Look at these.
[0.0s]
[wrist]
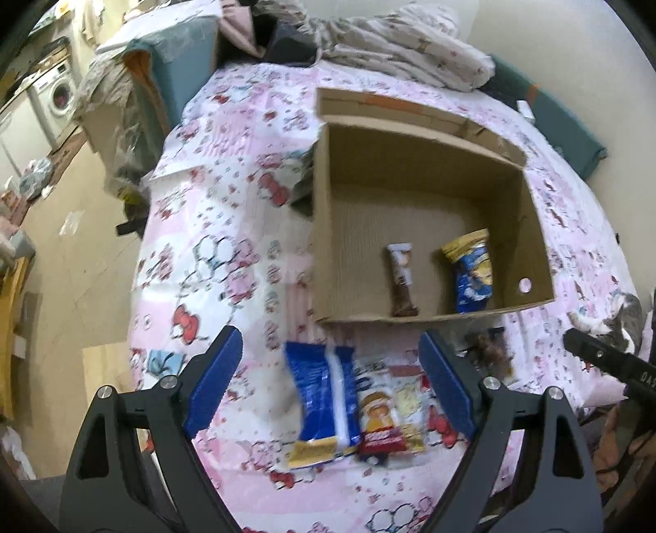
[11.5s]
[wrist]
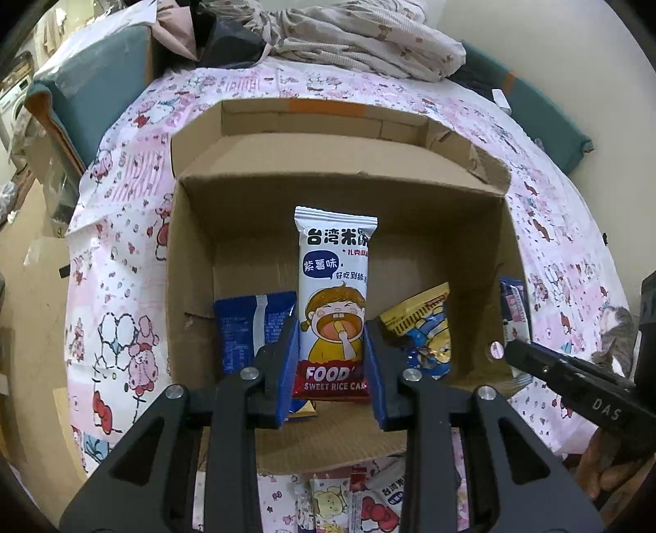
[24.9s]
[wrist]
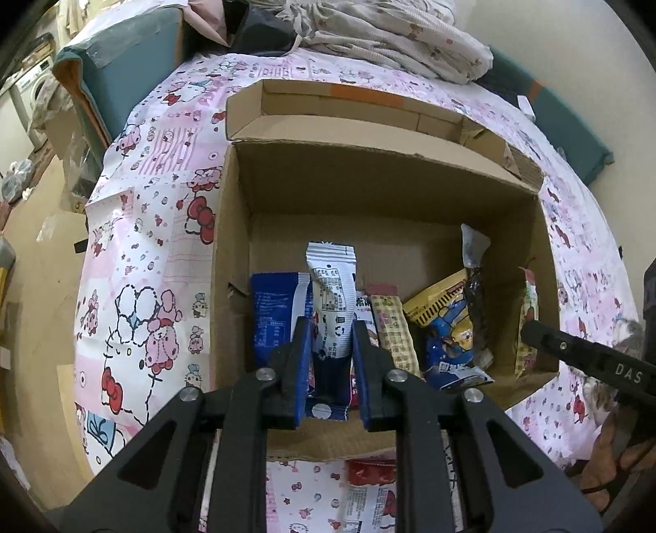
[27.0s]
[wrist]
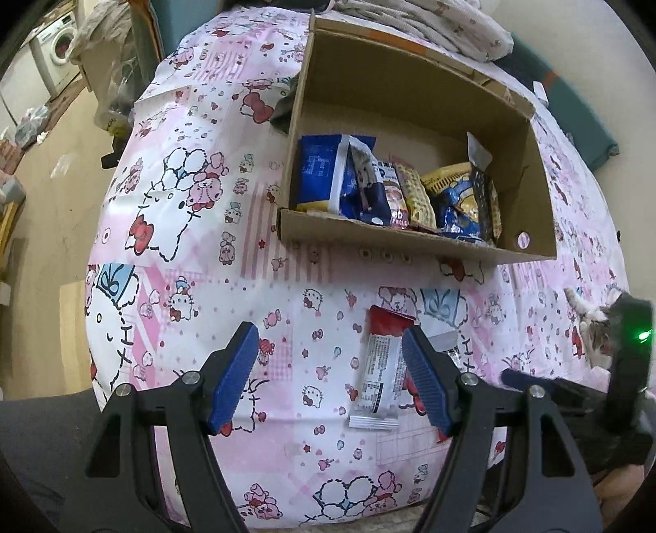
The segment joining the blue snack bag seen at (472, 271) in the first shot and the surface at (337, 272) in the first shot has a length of 165 millimeters.
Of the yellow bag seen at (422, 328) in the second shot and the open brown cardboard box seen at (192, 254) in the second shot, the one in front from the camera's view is the open brown cardboard box.
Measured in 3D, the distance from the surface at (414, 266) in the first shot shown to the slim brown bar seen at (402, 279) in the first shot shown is 33 millimeters.
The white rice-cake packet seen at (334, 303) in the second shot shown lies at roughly 116 millimeters from the camera.
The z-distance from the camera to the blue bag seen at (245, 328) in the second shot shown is 188 millimeters.
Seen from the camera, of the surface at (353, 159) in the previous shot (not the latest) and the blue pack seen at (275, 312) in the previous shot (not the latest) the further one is the blue pack seen at (275, 312) in the previous shot (not the latest).
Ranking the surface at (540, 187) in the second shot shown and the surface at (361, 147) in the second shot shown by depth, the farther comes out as the surface at (540, 187) in the second shot shown.
